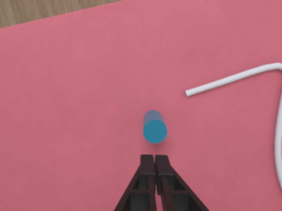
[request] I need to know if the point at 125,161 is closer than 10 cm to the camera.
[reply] No
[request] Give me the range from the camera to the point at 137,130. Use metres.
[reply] 0.217 m
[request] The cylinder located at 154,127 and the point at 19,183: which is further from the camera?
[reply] The point at 19,183
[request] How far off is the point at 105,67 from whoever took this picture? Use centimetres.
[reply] 20.7 cm
